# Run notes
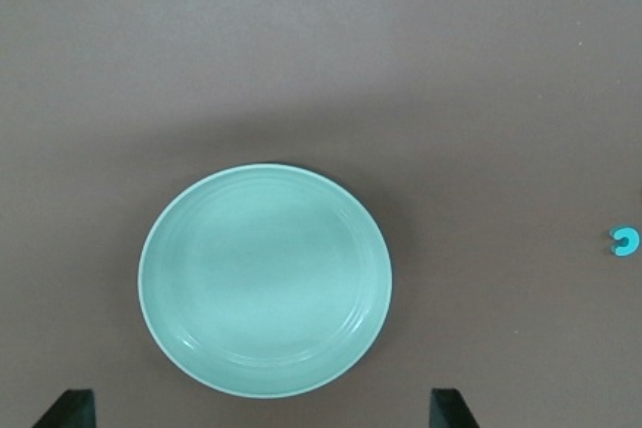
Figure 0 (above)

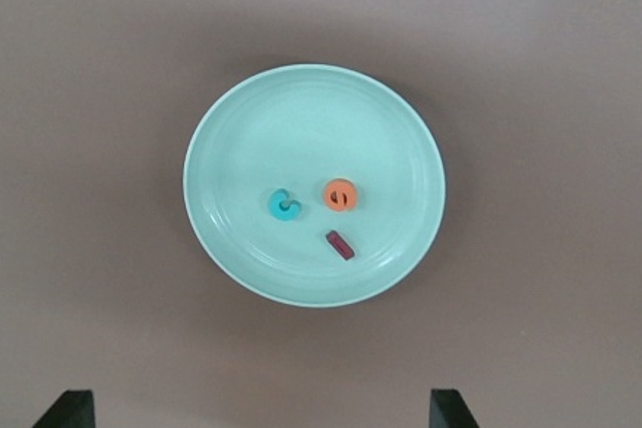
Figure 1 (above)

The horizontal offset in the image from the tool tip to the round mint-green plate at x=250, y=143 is 0.028 meters to the left.
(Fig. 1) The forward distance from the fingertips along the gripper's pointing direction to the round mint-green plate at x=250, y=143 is 0.282 meters.
